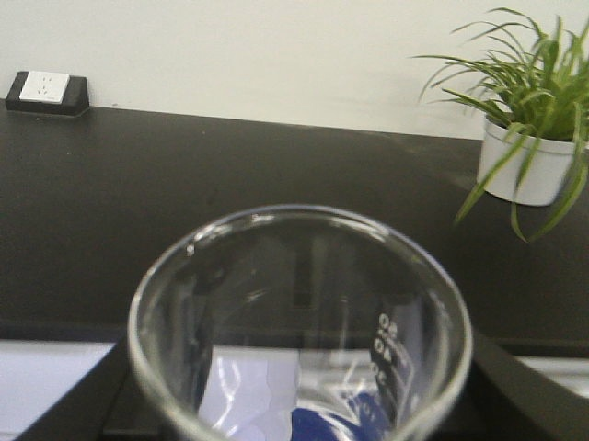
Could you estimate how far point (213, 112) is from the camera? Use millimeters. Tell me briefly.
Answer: Maybe 1132 millimeters.
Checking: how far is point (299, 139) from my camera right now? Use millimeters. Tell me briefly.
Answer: 1024 millimeters from the camera.
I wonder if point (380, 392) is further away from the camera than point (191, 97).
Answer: No.
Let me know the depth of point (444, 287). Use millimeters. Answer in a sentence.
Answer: That's 101 millimeters.
